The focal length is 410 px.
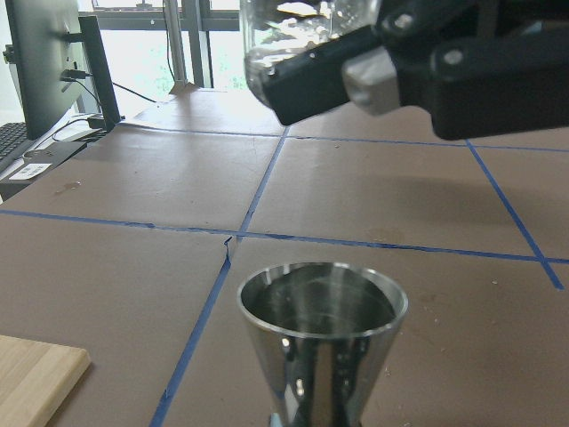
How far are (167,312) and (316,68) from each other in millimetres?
382

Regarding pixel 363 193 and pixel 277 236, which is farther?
pixel 363 193

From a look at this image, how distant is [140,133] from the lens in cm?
94.4

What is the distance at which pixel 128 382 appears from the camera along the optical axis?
37.4 centimetres

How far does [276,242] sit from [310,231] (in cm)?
5.6

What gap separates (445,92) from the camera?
10.8cm

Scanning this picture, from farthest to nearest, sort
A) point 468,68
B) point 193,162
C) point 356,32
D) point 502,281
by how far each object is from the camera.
point 193,162 → point 502,281 → point 356,32 → point 468,68

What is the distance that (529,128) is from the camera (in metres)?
0.114

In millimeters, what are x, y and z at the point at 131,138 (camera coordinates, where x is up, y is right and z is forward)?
(173, -343, 921)

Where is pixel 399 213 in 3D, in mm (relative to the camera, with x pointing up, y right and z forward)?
(3, 175, 632)

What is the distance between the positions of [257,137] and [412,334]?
2.000 feet

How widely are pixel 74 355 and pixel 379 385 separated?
0.278 meters

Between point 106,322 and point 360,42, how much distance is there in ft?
1.357

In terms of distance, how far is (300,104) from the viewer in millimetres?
138

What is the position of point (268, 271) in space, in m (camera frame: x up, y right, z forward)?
(-0.025, -0.007, 0.187)

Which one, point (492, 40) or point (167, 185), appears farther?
point (167, 185)

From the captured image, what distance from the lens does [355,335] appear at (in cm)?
16.1

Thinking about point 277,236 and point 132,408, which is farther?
point 277,236

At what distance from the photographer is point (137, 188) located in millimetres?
711

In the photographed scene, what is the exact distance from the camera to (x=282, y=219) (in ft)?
2.034

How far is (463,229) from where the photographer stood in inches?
23.47

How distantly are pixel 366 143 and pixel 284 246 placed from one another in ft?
1.385

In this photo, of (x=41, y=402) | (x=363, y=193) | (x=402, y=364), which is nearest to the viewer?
(x=41, y=402)
